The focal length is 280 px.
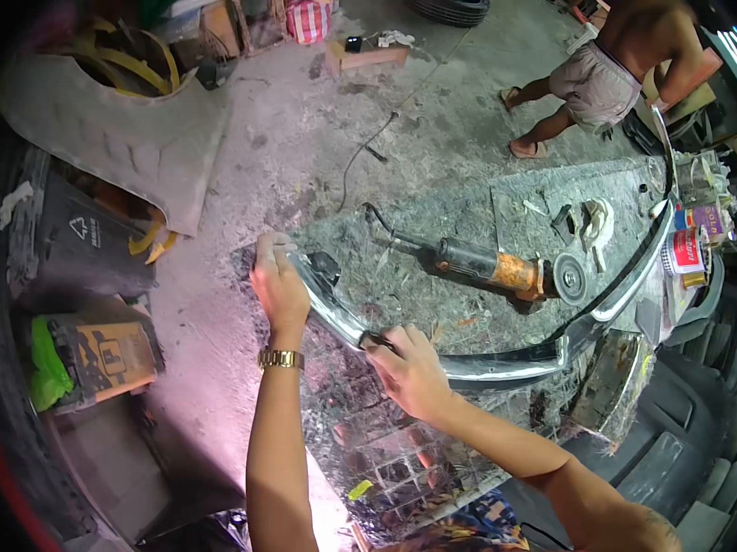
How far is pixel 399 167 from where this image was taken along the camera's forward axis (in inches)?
52.42

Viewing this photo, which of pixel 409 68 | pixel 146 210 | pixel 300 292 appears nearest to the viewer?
pixel 300 292

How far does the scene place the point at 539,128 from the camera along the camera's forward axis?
3.842 feet

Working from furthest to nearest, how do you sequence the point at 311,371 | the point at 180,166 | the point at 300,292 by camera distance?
the point at 180,166, the point at 311,371, the point at 300,292

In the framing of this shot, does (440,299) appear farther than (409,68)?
No

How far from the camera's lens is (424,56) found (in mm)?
1472

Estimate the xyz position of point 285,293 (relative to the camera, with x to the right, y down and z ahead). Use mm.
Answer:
(-96, 20, 317)

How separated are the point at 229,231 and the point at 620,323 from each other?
5.144 ft

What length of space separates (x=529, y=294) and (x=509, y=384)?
162 mm

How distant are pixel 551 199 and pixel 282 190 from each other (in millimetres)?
1146

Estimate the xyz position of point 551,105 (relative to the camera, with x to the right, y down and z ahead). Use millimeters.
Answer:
(1417, -1367, 1566)

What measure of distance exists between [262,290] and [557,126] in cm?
152.3

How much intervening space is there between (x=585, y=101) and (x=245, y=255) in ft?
4.48

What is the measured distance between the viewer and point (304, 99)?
4.393 ft

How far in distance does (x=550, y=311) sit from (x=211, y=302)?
4.400ft

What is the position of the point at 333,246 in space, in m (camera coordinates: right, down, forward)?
(-0.053, -0.044, 0.426)

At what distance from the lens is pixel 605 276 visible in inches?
20.85

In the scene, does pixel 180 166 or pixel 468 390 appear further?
pixel 180 166

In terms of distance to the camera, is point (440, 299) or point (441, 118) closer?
point (440, 299)

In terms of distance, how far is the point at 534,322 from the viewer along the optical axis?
1.577 ft

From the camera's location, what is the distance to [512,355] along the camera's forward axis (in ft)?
1.34

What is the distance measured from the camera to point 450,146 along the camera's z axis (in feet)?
4.60

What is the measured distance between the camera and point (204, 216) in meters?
1.23
